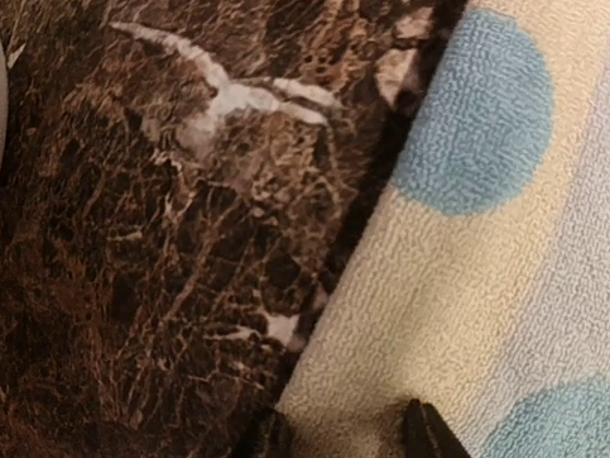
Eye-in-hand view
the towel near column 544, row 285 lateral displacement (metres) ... right by 0.044
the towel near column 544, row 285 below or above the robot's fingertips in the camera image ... above
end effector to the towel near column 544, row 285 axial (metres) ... 0.010
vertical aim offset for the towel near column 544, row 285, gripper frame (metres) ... up by 0.033
